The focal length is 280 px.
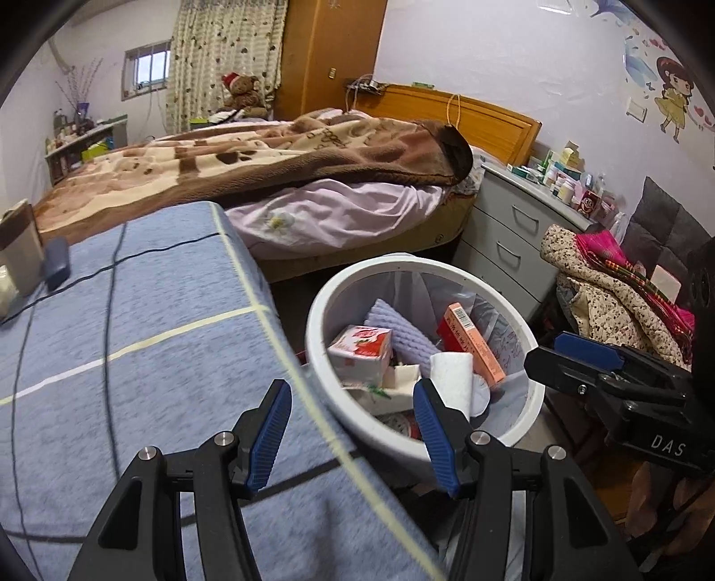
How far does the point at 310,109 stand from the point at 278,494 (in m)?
2.162

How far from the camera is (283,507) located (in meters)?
0.133

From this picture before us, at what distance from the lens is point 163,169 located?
0.654m

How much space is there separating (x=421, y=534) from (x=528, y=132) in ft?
4.383

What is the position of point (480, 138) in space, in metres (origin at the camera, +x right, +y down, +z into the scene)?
(0.597, -0.832, 1.010)

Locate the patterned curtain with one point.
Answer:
(224,54)

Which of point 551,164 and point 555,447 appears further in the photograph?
point 551,164

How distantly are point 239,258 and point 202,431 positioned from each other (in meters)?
0.207

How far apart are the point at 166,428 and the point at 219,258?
0.199 m

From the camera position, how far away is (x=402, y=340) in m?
0.295

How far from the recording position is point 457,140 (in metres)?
0.675

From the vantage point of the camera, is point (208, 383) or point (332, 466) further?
point (208, 383)

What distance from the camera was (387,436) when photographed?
0.559 ft

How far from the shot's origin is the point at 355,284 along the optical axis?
298 millimetres

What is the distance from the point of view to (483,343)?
0.945 ft

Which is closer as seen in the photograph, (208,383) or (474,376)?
(208,383)

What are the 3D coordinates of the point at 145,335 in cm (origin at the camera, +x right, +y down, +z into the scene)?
(-19.0, 2.0, 19.7)

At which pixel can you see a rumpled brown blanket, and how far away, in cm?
(277,152), 79.3 cm

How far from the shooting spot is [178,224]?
334 mm
